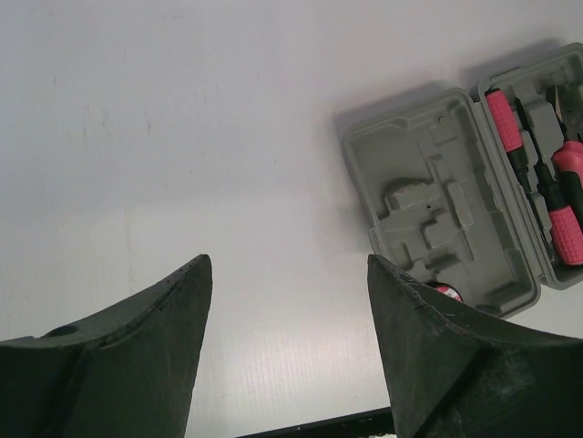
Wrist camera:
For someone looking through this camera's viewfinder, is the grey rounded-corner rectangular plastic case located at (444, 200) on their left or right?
Right.
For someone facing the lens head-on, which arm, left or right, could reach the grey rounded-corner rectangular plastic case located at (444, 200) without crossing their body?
Left.
